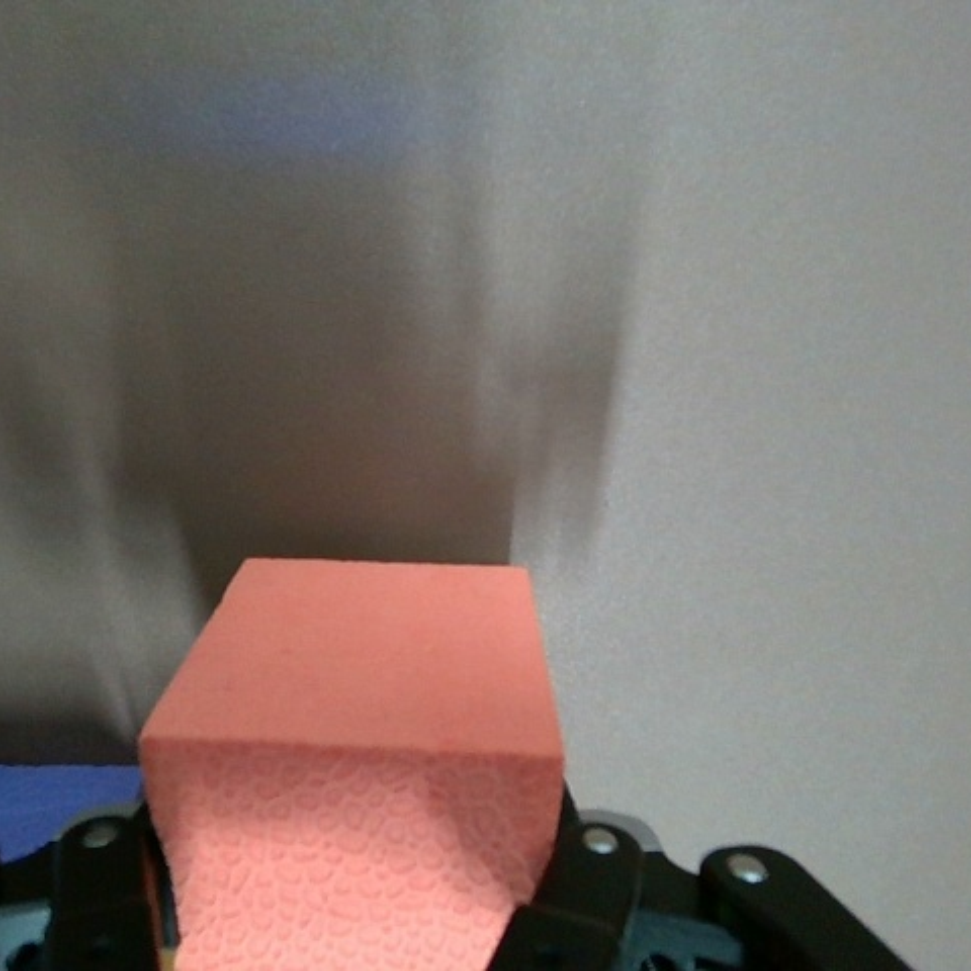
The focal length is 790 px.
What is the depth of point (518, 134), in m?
0.14
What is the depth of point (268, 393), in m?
0.16
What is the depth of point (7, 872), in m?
0.11
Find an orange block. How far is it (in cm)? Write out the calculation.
Position in the image: (350, 743)
Endpoints: (142, 765), (561, 765)
Apparent size = 561 - 142 = 419 px
Physical size: about 5.9 cm
Depth = focal length * physical size / apparent size = 790 * 5.9 / 419 = 11.1 cm
